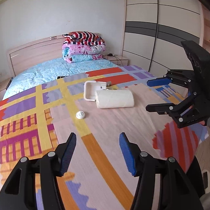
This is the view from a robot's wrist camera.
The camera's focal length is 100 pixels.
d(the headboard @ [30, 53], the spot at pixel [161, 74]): 209.7 cm
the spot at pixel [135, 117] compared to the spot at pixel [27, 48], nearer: the spot at pixel [135, 117]
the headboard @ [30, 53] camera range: 104.0 cm
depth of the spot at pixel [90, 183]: 11.0 cm
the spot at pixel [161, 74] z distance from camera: 140.4 cm
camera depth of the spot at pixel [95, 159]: 14.1 cm
